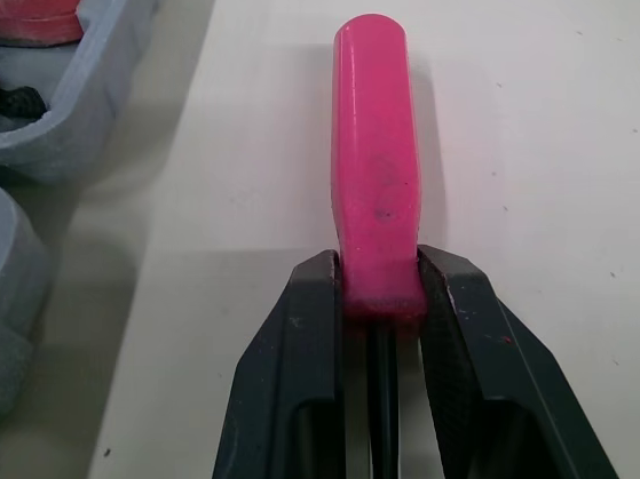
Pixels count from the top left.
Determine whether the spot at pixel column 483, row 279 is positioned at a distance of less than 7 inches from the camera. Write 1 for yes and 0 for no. 1
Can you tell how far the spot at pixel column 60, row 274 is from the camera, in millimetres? Looks like 102 millimetres.
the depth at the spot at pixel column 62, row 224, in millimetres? About 108 millimetres.
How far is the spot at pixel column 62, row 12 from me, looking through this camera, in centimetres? Around 12.5 centimetres.
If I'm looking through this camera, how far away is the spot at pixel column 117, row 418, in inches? It's about 3.5 inches away.
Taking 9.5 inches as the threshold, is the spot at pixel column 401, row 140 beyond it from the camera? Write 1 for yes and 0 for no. 0
